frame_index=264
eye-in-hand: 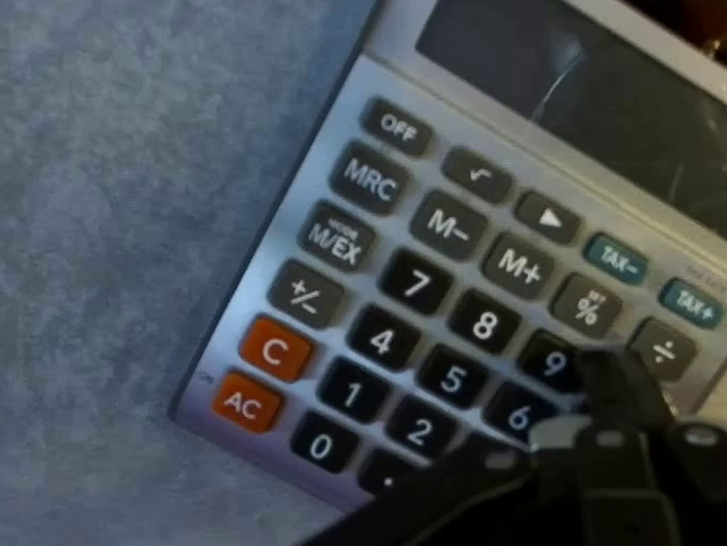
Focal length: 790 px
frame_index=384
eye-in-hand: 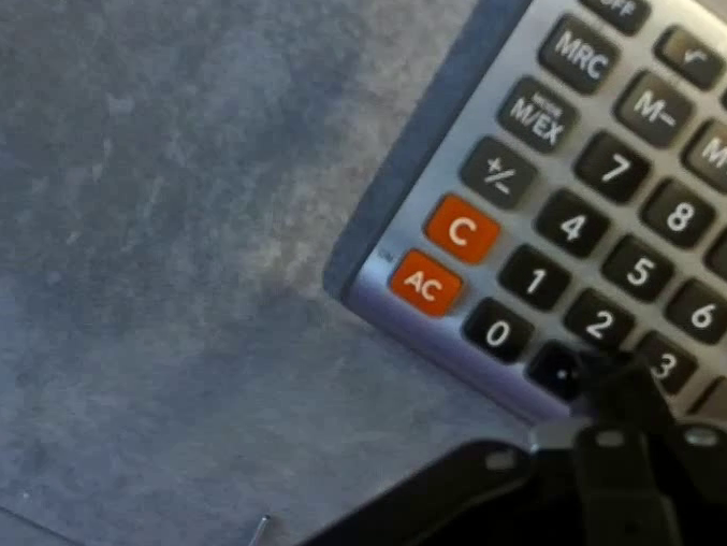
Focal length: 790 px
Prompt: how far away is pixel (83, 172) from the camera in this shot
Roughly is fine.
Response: Pixel (83, 172) sits about 7 in away.

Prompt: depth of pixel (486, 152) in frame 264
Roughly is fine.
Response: That's 6 in.

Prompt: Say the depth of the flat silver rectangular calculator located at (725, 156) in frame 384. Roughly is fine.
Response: Approximately 6 in.

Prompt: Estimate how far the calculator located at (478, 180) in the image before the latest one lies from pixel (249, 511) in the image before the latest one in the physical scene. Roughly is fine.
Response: Around 4 in.

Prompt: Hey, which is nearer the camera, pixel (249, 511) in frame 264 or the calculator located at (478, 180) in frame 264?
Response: The calculator located at (478, 180) in frame 264 is nearer the lens.

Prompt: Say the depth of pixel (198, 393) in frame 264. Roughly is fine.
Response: About 7 in.

